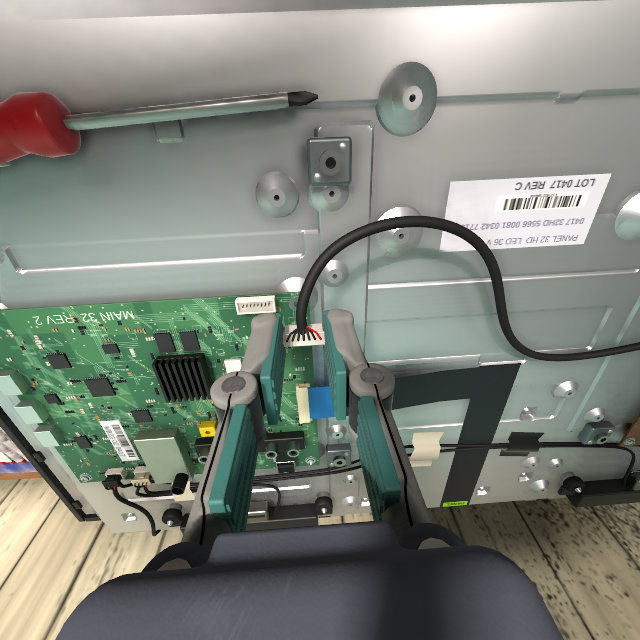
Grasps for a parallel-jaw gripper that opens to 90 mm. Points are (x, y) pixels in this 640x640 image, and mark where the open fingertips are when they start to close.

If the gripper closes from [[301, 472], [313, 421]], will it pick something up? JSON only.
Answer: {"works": false, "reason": "misses"}

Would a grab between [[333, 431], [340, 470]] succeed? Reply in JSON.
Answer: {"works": true}

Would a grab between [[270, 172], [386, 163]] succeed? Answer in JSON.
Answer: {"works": true}

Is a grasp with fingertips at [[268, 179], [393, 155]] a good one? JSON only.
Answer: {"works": true}

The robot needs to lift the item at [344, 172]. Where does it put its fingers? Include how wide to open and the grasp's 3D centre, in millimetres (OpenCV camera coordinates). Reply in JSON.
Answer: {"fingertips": [[283, 177], [373, 173]], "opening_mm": 43, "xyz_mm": [4, -68, 147]}

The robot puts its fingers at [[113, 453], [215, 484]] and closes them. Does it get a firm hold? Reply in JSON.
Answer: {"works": true}

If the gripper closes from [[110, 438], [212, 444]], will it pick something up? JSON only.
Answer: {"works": false, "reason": "blocked"}

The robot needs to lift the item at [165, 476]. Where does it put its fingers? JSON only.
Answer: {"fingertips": [[130, 428], [195, 481]]}

